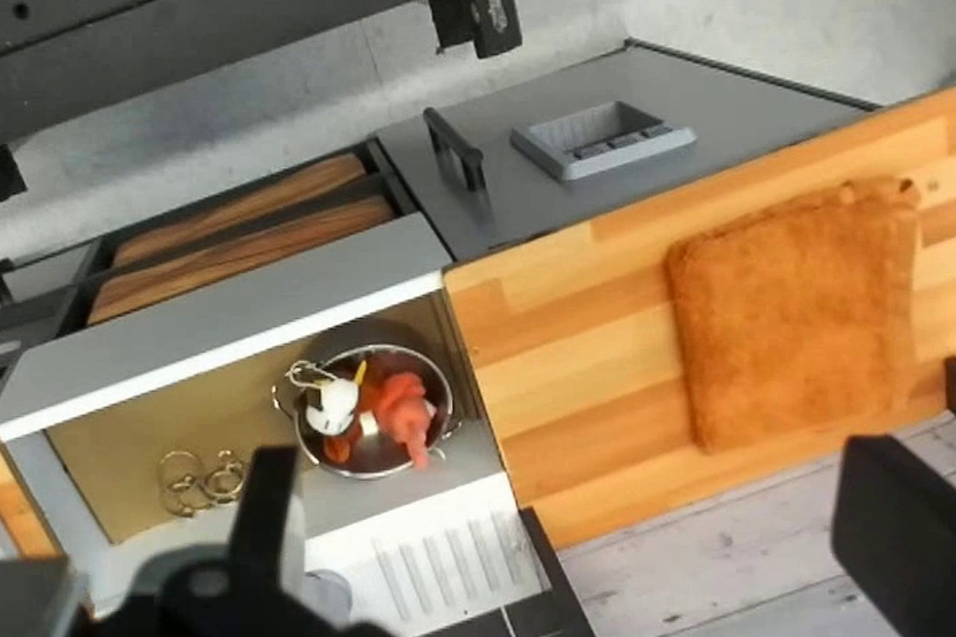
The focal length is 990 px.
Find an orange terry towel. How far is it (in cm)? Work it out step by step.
Location: (792, 284)
Opposite edges: (682, 343), (910, 285)
Size in pixels = √((910 − 682)² + (343 − 285)²) = 235 px
True size ≈ 15.9 cm
Depth = focal length × true size ÷ size in pixels = 990 × 15.9 ÷ 235 = 67.0 cm
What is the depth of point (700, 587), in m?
0.68
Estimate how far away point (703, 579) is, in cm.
68.5
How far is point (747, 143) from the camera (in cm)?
72.6
